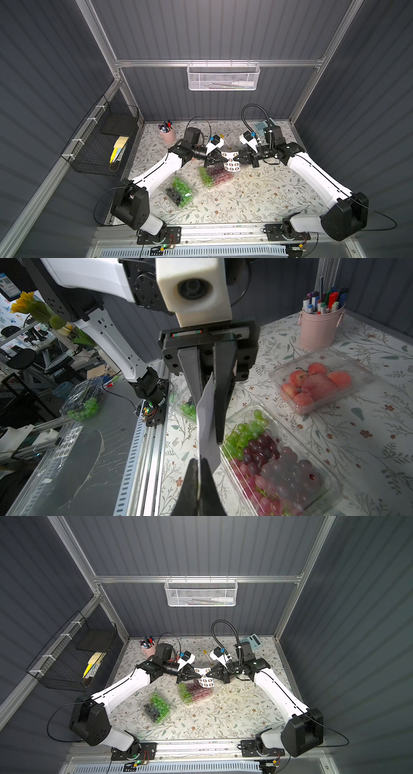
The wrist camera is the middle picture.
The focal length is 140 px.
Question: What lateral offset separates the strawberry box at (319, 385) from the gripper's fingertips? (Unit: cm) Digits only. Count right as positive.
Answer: +26.4

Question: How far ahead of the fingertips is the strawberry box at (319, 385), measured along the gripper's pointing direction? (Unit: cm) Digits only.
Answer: 22.7

